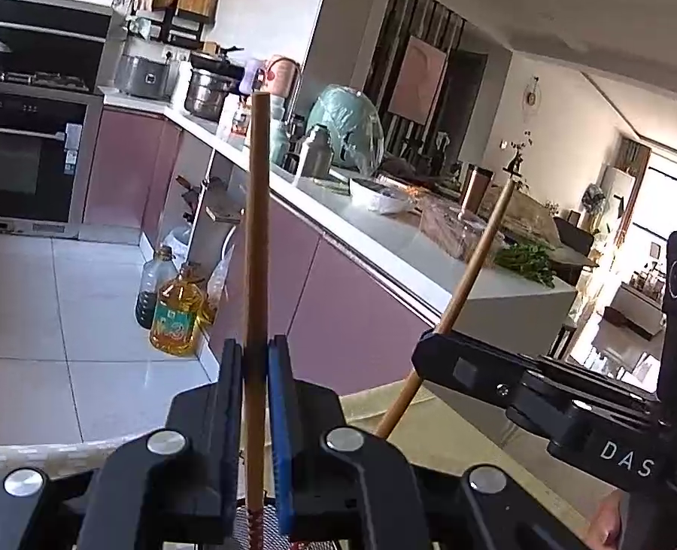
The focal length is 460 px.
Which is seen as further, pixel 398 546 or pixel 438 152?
pixel 438 152

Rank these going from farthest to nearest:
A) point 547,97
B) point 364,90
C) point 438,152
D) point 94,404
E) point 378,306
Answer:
point 547,97 > point 364,90 > point 438,152 > point 94,404 > point 378,306

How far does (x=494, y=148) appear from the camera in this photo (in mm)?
4489

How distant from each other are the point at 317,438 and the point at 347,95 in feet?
5.677

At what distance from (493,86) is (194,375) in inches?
161.53

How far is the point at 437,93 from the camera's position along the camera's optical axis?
3819 mm

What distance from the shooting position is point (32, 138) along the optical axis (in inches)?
70.09

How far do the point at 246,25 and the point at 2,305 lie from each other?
5.903ft

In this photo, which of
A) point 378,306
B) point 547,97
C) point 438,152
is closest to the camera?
point 378,306

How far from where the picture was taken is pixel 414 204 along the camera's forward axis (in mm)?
1208

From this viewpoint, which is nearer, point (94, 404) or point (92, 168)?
point (94, 404)

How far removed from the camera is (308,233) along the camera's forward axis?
3.742ft

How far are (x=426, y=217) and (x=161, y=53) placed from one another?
6.933 feet

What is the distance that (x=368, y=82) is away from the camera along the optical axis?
135.38 inches

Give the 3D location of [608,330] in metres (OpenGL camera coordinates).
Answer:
(2.810, -0.618, -4.158)

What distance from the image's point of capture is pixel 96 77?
2.168m

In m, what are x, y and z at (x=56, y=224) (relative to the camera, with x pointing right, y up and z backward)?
(-1.441, 0.242, -2.059)

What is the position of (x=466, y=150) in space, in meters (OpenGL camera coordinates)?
(1.314, 1.204, -4.399)

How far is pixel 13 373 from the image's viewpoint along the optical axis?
3.982 ft

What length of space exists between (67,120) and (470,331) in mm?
2000

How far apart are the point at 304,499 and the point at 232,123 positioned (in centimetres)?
193.4

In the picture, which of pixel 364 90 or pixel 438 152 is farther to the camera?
pixel 364 90

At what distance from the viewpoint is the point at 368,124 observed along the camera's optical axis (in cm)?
171.4
